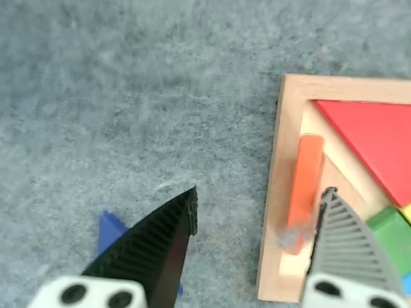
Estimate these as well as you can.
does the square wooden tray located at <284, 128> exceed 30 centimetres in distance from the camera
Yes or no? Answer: No
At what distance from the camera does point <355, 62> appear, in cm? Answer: Approximately 12.5 centimetres
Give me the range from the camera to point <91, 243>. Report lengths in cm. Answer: Approximately 16.0 centimetres
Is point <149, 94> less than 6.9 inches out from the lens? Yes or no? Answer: Yes
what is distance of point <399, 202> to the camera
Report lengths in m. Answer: Approximately 0.135 metres
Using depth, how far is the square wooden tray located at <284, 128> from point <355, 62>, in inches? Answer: Approximately 1.6 inches
